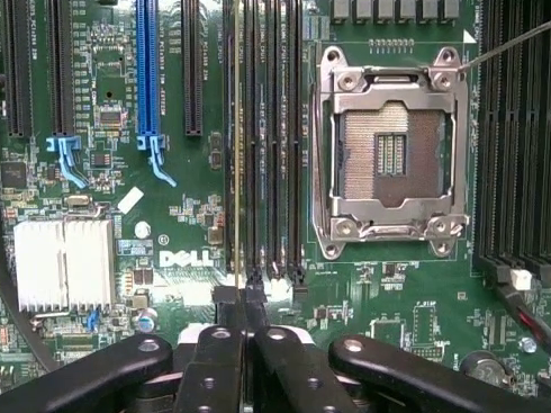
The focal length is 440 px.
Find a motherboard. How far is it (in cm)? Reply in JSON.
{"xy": [237, 100], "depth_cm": 21.2}
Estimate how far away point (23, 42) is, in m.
0.207
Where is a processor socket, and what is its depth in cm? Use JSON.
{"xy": [388, 125], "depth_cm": 21.3}
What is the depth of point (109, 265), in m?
0.212
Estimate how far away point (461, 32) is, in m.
0.214
